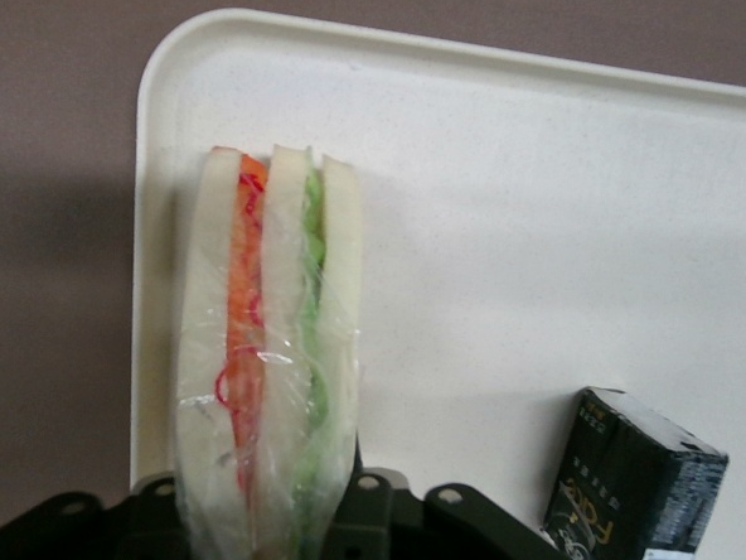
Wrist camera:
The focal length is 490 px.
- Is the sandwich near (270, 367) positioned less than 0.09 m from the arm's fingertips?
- Yes.
